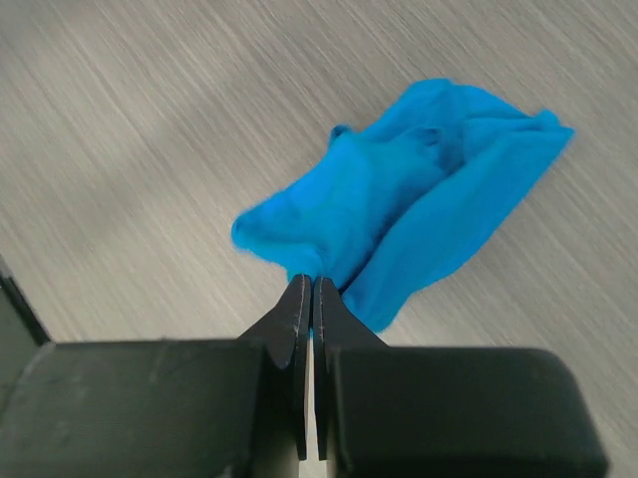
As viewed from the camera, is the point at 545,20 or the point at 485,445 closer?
the point at 485,445

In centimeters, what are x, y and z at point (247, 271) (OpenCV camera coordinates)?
(-7.7, 3.5, 41.5)

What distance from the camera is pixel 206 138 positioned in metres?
0.426

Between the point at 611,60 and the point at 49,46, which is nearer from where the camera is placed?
the point at 611,60

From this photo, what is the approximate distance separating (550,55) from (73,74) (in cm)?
52.1

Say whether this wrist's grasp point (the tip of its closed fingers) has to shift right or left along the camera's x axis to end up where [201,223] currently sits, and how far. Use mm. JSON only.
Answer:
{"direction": "left", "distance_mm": 126}

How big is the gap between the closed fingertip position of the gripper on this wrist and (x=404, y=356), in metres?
0.115

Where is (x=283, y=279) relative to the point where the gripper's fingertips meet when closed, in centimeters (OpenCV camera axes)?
(-3.6, 2.5, 25.9)

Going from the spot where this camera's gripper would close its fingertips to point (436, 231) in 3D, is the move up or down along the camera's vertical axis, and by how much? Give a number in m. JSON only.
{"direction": "up", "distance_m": 0.024}

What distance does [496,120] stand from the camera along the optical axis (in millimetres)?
356

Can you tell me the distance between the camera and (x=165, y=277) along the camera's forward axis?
0.429 meters

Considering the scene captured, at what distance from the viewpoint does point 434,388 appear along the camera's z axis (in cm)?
3.3

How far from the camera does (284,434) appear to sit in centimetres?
6.4

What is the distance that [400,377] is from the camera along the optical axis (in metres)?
0.033

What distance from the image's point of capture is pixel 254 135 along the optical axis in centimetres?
41.8

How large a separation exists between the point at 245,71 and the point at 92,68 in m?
0.189

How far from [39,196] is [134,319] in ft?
0.619

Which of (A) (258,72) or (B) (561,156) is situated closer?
(B) (561,156)

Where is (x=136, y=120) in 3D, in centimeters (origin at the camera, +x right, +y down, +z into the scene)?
(-20.9, -13.4, 44.0)

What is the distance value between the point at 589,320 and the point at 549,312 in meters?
0.036

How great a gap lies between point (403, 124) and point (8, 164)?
0.465 metres

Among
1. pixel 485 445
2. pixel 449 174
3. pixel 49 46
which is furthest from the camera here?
pixel 49 46

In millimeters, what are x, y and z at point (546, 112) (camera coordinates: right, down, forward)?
(213, -119, 364)

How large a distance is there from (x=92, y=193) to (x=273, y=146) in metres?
0.221

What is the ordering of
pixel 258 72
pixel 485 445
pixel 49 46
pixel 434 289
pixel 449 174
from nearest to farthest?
pixel 485 445, pixel 449 174, pixel 434 289, pixel 258 72, pixel 49 46

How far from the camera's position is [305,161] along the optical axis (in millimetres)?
408

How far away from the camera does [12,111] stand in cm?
46.6
